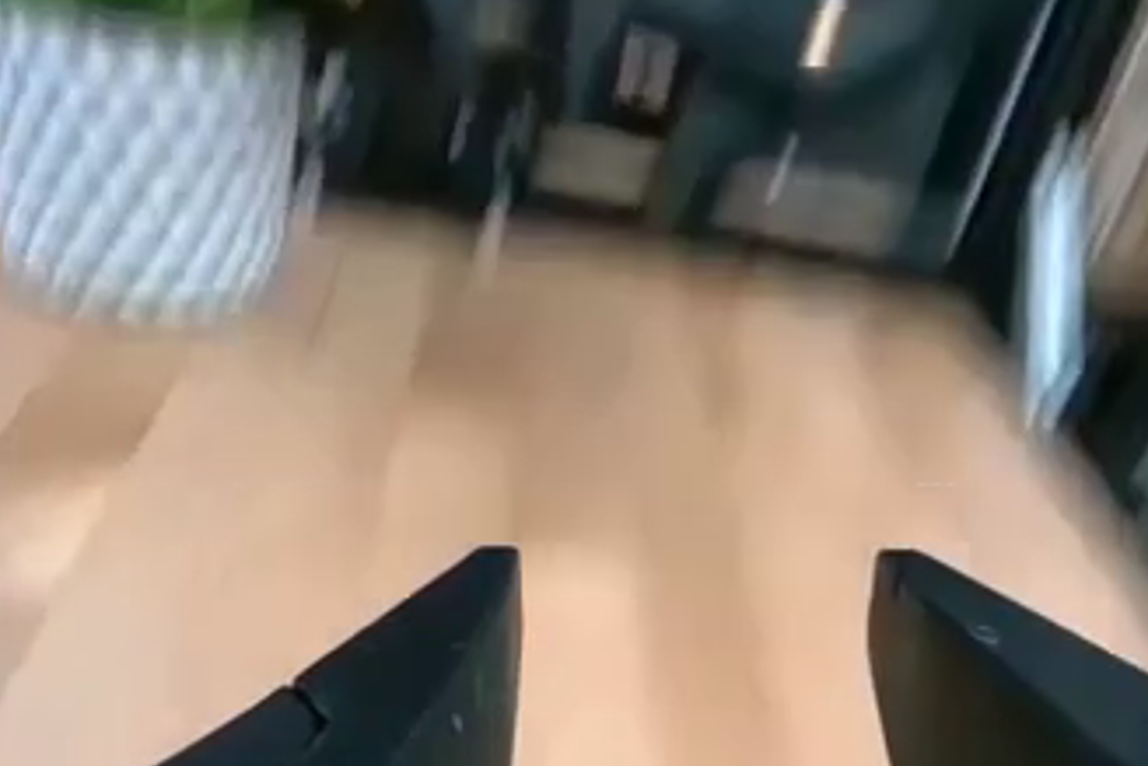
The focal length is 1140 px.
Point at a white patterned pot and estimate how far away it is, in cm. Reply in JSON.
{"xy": [138, 110], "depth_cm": 45.6}
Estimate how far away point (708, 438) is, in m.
0.538
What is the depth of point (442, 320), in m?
0.580
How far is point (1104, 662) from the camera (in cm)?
7.9
